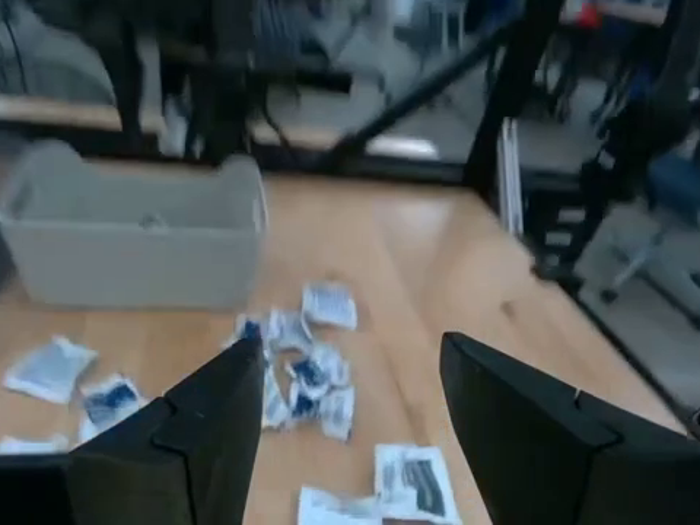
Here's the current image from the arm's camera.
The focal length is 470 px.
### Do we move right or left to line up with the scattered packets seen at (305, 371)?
left

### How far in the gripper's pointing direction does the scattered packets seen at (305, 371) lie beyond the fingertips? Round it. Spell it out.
twenty-one centimetres

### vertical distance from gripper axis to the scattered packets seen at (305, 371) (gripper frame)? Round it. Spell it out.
fourteen centimetres down

